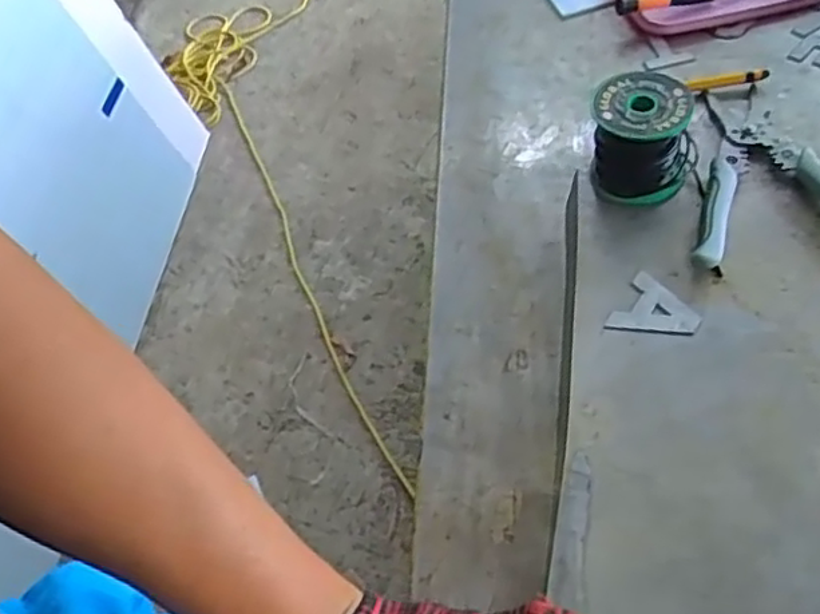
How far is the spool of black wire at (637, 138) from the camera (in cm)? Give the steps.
Opposite edges: (644, 71), (644, 205)
True size ≈ 9.7 cm
Size in the image = 205 - 71 = 134 px
Focal length ≈ 790 px
Distance = focal length × true size / size in the image = 790 × 9.7 / 134 = 57.2 cm
